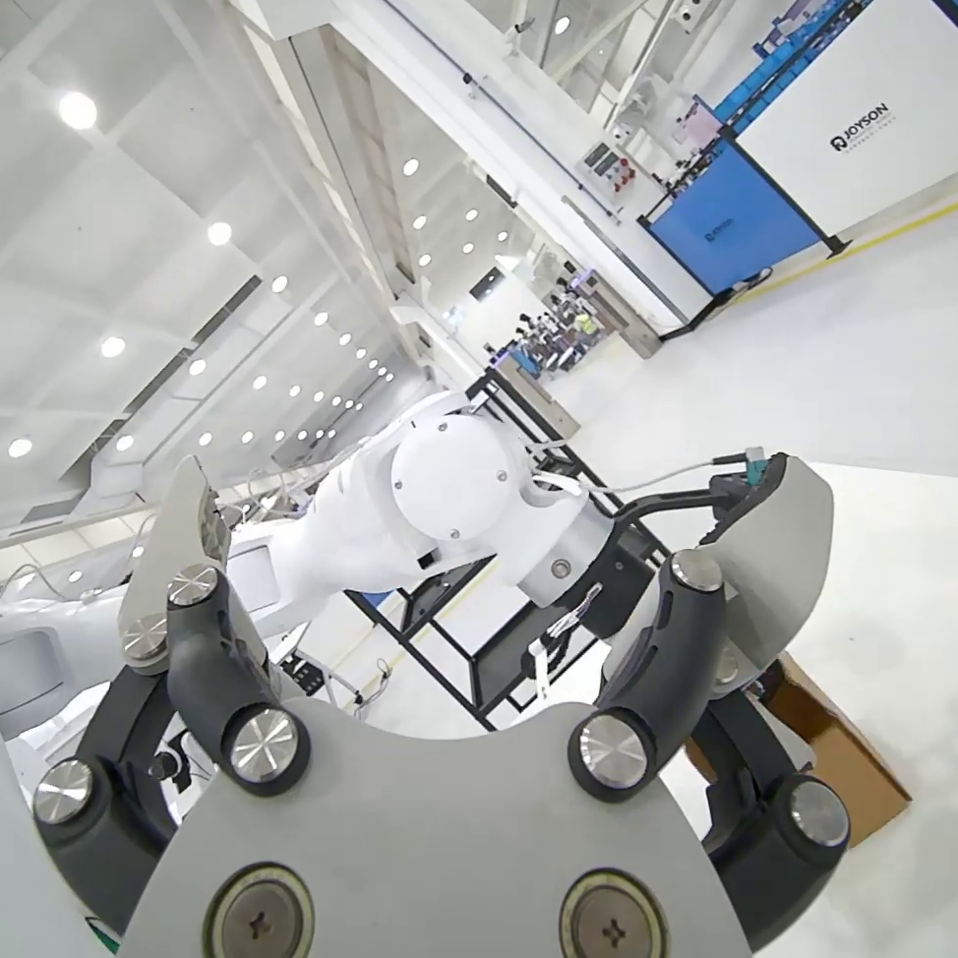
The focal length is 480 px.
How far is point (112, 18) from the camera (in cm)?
262.4
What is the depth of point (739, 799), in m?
0.071
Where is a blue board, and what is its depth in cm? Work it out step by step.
Pixel: (729, 227)
Edge pixels: (689, 187), (768, 266)
Size in the image = √((768 - 689)² + (266 - 187)²) = 112 px
Actual size ≈ 83.1 cm
Distance from the camera = focal length × actual size / size in the image = 480 × 83.1 / 112 = 356.1 cm
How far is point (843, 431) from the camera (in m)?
1.581
